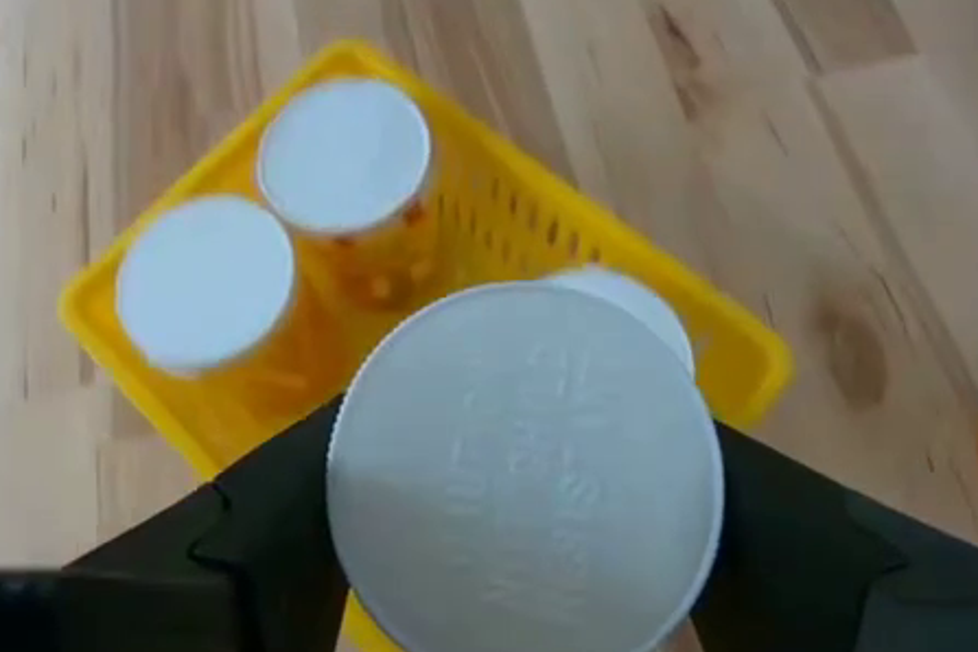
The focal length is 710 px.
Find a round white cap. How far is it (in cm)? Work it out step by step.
Position in the image: (206, 281)
Endpoints: (131, 341), (278, 224)
Size in pixels = √((278 − 131)² + (341 − 224)²) = 188 px
True size ≈ 4.4 cm
Distance = focal length × true size / size in pixels = 710 × 4.4 / 188 = 16.6 cm
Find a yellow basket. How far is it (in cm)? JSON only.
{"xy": [526, 228], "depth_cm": 20.6}
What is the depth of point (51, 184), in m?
0.268
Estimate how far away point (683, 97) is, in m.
0.255
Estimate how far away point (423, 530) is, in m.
0.076
